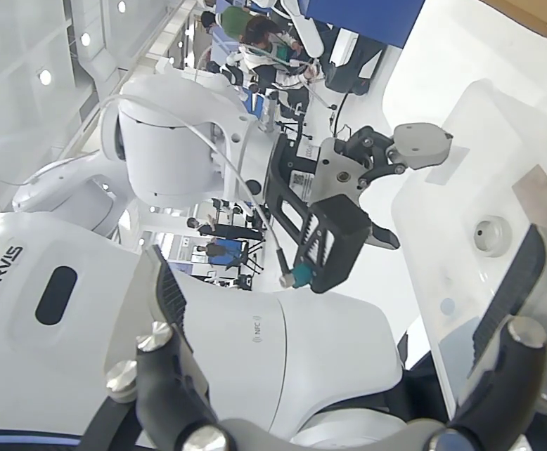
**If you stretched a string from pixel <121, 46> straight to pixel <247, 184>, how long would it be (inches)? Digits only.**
253.3

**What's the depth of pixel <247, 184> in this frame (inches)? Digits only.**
11.5

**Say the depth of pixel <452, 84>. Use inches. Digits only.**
18.8

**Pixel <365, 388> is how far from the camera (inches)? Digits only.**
18.3

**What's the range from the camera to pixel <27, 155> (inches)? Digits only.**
188.7

